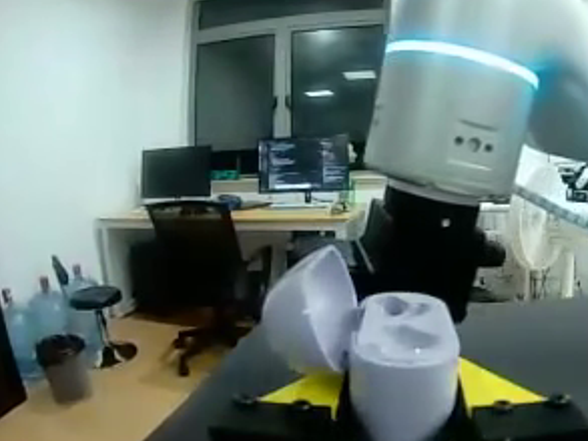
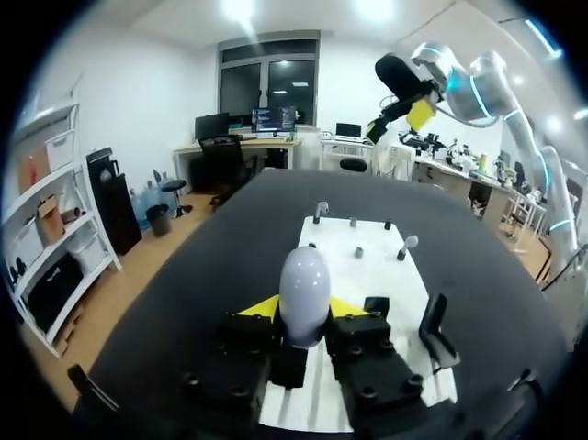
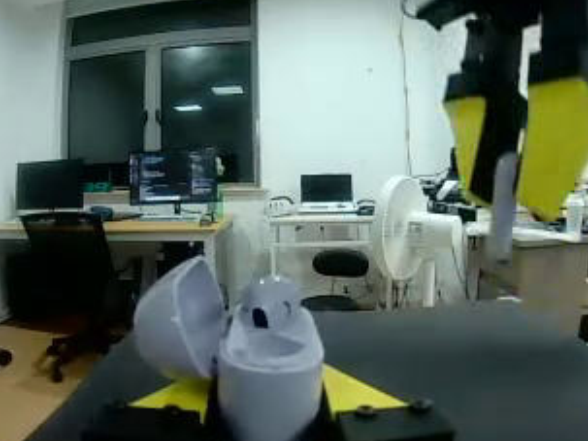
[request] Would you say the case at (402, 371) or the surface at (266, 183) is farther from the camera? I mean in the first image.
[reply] the surface at (266, 183)
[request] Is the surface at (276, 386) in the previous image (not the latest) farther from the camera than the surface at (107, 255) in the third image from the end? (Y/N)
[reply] N
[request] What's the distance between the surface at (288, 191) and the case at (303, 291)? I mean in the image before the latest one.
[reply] 1.3 feet
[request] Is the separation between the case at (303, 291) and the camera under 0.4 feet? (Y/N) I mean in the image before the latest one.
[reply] Y
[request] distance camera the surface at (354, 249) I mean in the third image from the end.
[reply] 0.9 feet
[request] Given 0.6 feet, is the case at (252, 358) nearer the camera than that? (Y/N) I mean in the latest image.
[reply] Y
